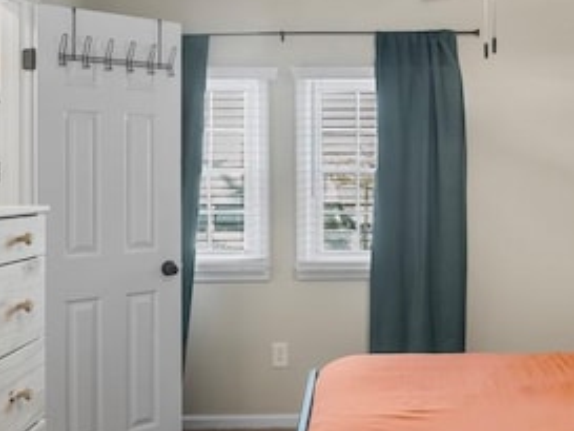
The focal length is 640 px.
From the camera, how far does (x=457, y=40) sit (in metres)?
3.46

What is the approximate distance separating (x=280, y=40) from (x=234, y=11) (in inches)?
12.4

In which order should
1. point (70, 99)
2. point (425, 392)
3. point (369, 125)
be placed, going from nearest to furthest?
point (425, 392) → point (70, 99) → point (369, 125)

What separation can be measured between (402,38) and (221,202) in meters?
1.40

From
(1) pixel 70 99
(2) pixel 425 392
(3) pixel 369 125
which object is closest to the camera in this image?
(2) pixel 425 392

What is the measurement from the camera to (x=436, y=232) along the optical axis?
3.52 m

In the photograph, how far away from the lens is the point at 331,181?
12.2 ft

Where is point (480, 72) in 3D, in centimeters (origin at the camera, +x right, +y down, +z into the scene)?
(112, -82, 348)

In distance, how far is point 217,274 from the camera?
149 inches

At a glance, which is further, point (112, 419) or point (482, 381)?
point (112, 419)

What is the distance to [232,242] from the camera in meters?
3.81

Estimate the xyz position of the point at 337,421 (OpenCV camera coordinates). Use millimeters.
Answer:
(163, 607, 1946)

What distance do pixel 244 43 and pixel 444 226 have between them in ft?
5.07

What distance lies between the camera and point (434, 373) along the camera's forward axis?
2.31 meters

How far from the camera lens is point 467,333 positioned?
360 cm

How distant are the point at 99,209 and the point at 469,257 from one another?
1967 mm

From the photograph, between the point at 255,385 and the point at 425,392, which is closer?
the point at 425,392

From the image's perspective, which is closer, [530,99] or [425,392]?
[425,392]

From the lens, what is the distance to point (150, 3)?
375cm

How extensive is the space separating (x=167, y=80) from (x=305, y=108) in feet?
2.58

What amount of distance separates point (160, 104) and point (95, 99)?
0.31m

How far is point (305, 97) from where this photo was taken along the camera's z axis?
11.9 feet

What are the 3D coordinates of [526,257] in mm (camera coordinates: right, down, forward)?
(1394, 245, 3537)
